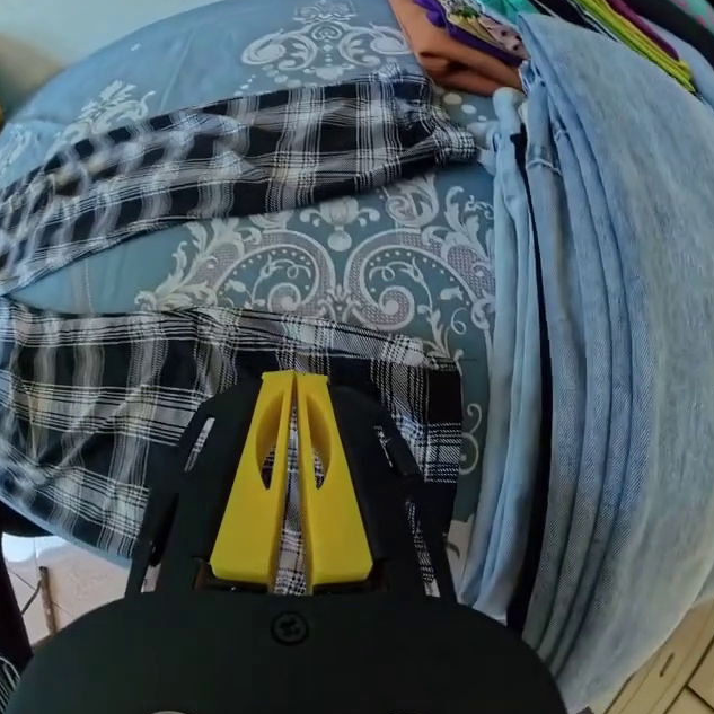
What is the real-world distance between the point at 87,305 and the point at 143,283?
0.087 m

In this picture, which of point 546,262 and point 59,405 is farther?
point 59,405

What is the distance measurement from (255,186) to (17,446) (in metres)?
0.427

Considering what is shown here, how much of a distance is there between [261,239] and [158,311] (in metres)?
0.122

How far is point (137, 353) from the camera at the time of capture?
26.0 centimetres

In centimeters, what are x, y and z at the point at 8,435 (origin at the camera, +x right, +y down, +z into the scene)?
(-44.1, 9.1, 23.7)

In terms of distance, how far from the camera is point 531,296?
23.2 centimetres

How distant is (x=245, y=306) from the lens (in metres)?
0.272

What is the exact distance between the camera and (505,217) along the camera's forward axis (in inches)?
10.28

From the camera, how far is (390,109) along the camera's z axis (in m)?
0.319

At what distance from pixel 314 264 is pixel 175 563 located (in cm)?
26.1

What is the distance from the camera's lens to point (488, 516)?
22.5 cm

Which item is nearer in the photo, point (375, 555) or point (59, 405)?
point (375, 555)

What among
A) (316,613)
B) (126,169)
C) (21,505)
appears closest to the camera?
(316,613)

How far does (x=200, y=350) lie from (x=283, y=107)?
1.048 ft

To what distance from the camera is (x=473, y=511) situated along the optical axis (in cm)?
23.5

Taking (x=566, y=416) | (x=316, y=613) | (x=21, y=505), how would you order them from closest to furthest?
(x=316, y=613), (x=566, y=416), (x=21, y=505)

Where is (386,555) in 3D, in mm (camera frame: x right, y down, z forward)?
(8, 42, 61)

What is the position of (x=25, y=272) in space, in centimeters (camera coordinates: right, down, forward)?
(-49.0, -15.0, 30.4)

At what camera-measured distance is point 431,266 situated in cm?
27.6

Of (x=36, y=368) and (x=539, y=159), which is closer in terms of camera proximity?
(x=539, y=159)

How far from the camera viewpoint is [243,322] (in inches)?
10.30

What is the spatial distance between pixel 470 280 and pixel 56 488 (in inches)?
18.64
